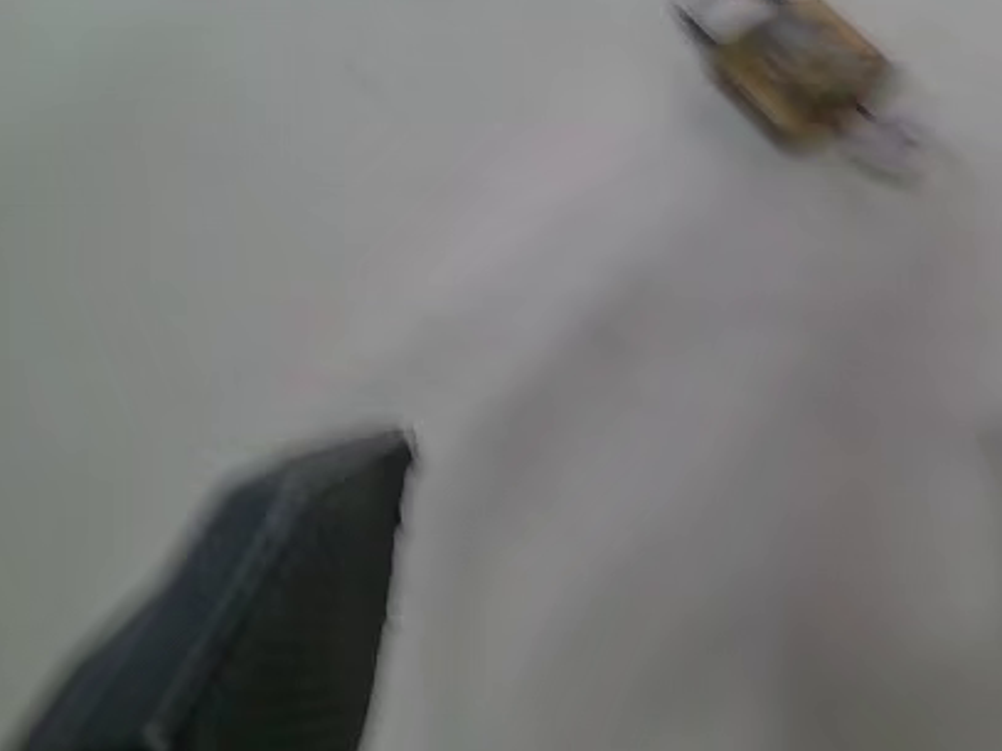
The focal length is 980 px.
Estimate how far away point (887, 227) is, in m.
0.149
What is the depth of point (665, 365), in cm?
14.5
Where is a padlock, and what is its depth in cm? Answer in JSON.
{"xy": [798, 67], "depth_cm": 15.9}
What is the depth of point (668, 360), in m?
0.145
